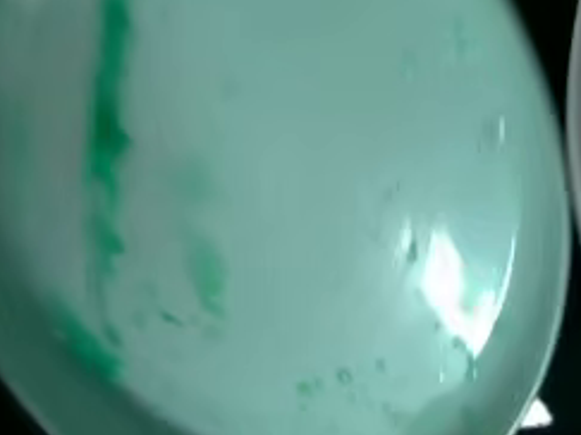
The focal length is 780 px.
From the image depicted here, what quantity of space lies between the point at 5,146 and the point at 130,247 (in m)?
0.05

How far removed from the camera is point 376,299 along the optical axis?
0.19 m

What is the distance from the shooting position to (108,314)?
0.775ft

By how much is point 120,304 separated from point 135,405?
0.03 meters

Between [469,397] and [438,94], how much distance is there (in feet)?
0.23

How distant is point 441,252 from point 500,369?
30 mm

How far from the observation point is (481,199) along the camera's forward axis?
0.16 m

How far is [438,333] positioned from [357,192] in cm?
3.8

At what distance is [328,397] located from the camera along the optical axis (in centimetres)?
20.2

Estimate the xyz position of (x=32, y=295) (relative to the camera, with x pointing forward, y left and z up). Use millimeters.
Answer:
(250, 78, -24)

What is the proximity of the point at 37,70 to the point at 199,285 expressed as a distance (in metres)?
0.07

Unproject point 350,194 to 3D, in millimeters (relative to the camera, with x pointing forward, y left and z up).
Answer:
(183, -15, 5)

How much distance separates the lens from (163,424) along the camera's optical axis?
0.24 m

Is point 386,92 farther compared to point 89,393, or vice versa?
point 89,393

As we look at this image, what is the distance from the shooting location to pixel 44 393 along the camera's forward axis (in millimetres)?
249

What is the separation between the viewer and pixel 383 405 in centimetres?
19.2

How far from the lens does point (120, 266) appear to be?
229 millimetres

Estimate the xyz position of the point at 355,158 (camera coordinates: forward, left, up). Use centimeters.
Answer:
(18.0, -1.5, 1.3)

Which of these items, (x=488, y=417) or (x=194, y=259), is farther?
(x=194, y=259)

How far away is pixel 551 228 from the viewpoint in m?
0.15
